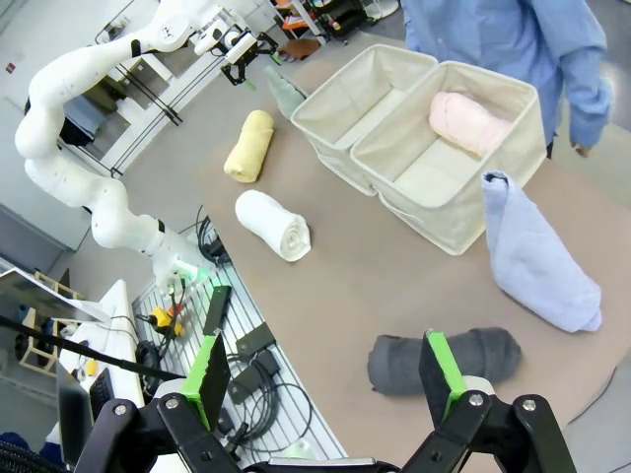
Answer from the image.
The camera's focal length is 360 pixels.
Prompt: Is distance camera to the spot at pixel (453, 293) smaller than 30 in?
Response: Yes

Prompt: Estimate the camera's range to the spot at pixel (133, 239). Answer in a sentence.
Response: The spot at pixel (133, 239) has a depth from the camera of 914 mm.

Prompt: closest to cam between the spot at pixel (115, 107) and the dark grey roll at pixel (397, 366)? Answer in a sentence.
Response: Comparing how far the spot at pixel (115, 107) and the dark grey roll at pixel (397, 366) are from the camera, the nearer is the dark grey roll at pixel (397, 366).

